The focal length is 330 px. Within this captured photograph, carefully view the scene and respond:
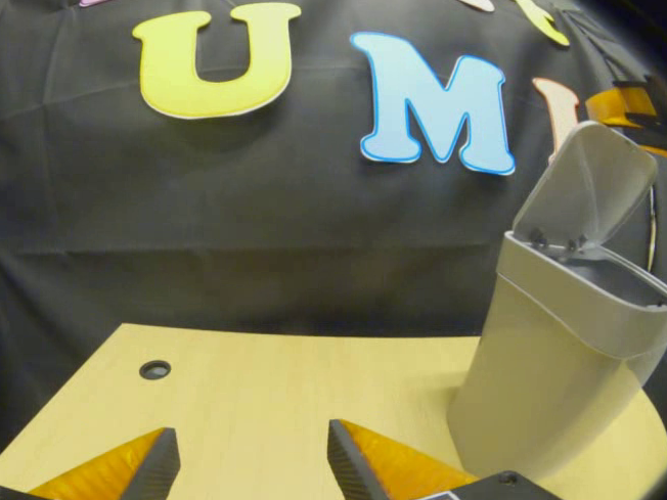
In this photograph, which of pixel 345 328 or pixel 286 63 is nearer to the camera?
pixel 286 63

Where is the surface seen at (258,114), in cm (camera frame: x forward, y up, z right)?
(54.8, 28.8, -12.0)

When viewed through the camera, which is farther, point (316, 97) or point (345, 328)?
point (345, 328)

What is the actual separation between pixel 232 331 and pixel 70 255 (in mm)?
433

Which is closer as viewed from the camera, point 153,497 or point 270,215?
point 153,497

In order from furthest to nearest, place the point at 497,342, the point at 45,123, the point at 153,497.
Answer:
1. the point at 45,123
2. the point at 497,342
3. the point at 153,497

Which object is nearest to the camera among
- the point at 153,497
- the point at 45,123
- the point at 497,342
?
the point at 153,497

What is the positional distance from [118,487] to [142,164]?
629mm

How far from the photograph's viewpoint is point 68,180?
1.683 feet

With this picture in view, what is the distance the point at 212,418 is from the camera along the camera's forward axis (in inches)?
15.32

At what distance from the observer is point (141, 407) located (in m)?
0.380

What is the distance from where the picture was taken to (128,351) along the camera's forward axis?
0.517 meters

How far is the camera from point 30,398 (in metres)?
0.579

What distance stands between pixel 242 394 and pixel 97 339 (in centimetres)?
47.4

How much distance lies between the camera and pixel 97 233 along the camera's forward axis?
0.558 m

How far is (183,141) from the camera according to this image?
0.539m

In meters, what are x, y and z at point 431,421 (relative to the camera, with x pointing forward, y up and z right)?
(0.427, -0.285, 0.171)

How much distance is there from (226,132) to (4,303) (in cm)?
80.3

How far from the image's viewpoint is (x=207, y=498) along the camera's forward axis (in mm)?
251

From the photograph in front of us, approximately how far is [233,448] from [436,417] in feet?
1.021

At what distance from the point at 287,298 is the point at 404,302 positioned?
0.253 m

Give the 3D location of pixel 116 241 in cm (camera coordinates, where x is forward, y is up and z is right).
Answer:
(57.0, 3.1, -44.4)

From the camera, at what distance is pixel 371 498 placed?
73 millimetres
